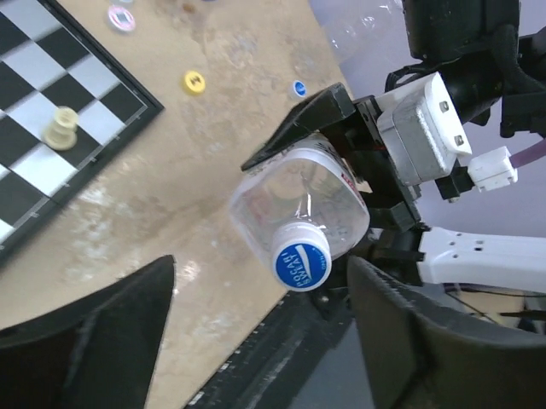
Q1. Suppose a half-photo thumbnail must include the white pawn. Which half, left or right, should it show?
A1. Left

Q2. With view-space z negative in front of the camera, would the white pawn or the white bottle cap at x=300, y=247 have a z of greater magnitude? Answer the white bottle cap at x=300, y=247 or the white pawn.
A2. The white pawn

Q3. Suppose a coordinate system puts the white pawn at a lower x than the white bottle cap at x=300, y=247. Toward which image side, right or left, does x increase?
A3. Right

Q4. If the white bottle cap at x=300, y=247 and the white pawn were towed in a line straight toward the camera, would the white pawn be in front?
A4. No

